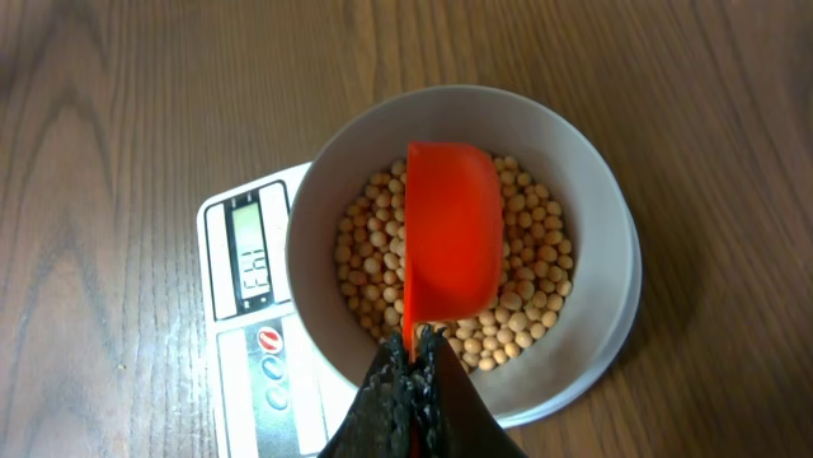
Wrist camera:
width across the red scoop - 30 millimeters.
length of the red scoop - 57 millimeters.
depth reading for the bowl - 165 millimeters.
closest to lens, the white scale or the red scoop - The red scoop.
